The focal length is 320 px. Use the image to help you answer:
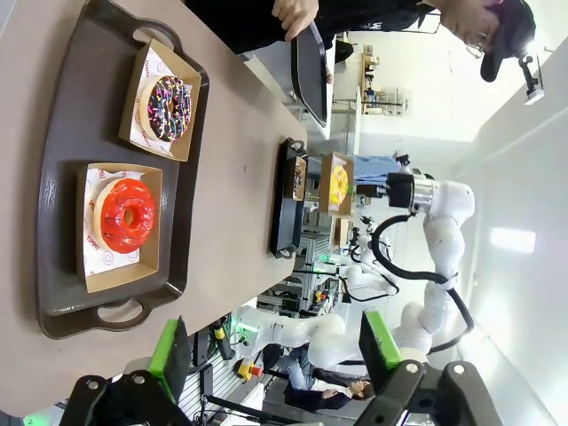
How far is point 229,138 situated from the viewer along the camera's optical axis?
0.671 meters

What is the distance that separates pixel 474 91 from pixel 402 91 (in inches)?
45.70

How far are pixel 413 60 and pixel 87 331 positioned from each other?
17.763 ft

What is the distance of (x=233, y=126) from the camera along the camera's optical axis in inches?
26.82

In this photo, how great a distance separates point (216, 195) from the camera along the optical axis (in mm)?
649

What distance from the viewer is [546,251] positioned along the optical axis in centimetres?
204.7

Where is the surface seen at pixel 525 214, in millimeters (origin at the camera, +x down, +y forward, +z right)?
(-27, 2493, 2350)

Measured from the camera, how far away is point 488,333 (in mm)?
2847

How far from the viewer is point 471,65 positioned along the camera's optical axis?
158.13 inches

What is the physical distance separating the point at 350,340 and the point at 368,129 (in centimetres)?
427.9

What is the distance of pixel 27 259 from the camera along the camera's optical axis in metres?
0.259

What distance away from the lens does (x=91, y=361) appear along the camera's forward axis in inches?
13.72

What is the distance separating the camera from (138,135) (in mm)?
395

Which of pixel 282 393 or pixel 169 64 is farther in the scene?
pixel 282 393

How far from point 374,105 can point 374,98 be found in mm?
116

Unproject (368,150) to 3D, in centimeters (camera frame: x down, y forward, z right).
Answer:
(-103.2, 479.3, 132.2)

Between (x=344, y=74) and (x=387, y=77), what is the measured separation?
2.325ft

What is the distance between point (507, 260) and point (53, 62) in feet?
12.021

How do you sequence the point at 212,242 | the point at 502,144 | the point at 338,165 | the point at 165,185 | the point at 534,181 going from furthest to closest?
the point at 502,144
the point at 534,181
the point at 338,165
the point at 212,242
the point at 165,185

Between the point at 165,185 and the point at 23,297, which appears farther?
the point at 165,185

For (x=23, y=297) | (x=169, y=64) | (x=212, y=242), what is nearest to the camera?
(x=23, y=297)

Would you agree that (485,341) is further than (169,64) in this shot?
Yes

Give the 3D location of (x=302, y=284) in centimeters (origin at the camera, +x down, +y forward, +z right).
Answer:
(57.3, 269.3, 16.0)
